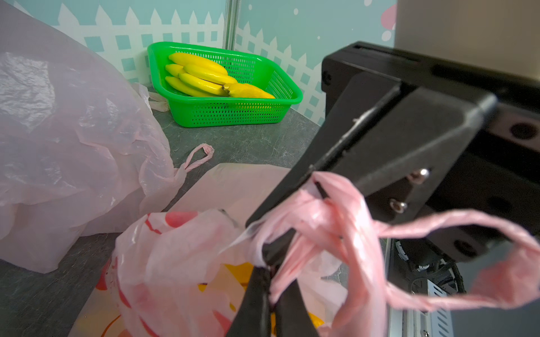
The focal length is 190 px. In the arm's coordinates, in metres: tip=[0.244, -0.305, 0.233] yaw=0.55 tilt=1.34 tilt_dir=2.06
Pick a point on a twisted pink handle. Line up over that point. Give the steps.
Twisted pink handle: pixel (330, 221)
Where the gripper would land: (272, 269)
Gap right in the image ≈ 0.006 m
Gap up in the image ≈ -0.005 m, ignoring height (the point only appears above the landing spot because of the viewpoint)
Image right, in the arm's axes = (cos(yaw), sin(yaw)) = (cos(0.55), sin(0.55)) = (0.853, 0.523)
Image up, in the arm's axes = (-sin(yaw), cos(yaw)) = (-0.523, 0.853)
Move = gap right * image right + gap up * image up = 0.006 * (0.853, 0.523) + (-0.005) * (-0.523, 0.853) = (0.008, -0.001) m
New position = tip + move = (0.244, -0.305) + (0.008, -0.001) = (0.252, -0.306) m
Distance to move = sqrt(0.008^2 + (-0.001)^2) = 0.008 m
Already lined up (within 0.02 m)? 0.008 < 0.02, so yes
